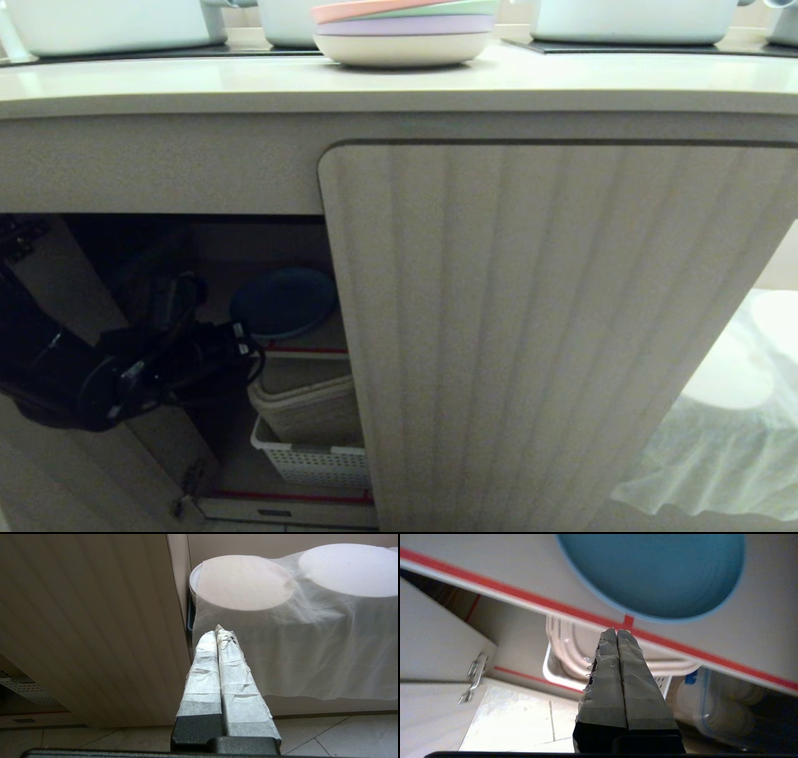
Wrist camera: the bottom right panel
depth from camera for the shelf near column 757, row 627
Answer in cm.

23.5

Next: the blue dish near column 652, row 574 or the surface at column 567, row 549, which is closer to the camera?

surface at column 567, row 549

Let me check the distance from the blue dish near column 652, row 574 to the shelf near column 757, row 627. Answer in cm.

14.4

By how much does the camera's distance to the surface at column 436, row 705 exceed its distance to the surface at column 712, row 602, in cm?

14.3

